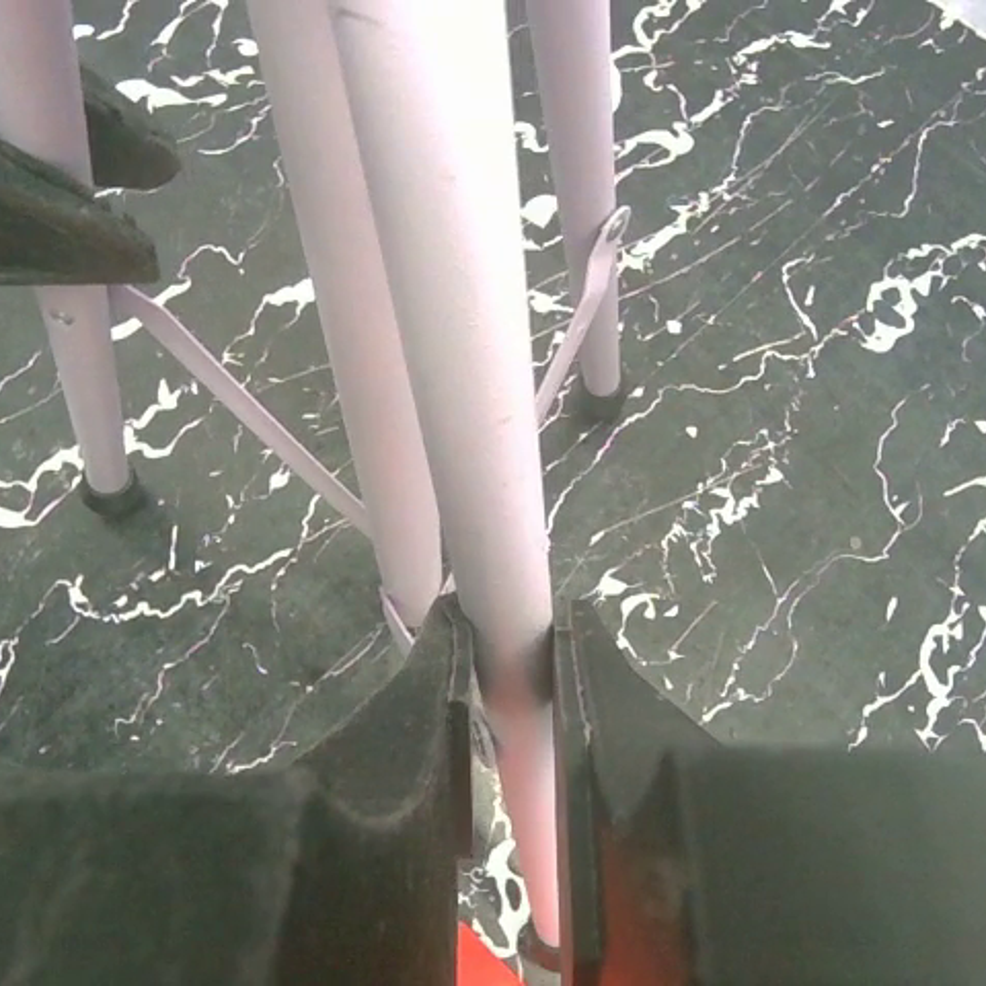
Measure the gap from the fingertips to the lilac leg at (x=418, y=46). Roughly is fine. Say it as you would aloud.
ten centimetres
